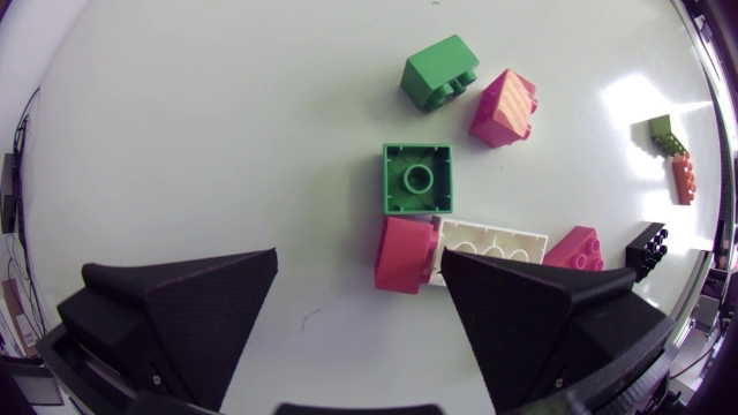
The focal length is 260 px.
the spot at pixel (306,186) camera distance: 14 centimetres
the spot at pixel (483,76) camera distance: 13 centimetres
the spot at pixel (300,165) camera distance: 14 centimetres
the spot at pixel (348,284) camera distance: 14 centimetres
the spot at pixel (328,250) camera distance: 14 centimetres
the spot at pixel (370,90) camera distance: 14 centimetres
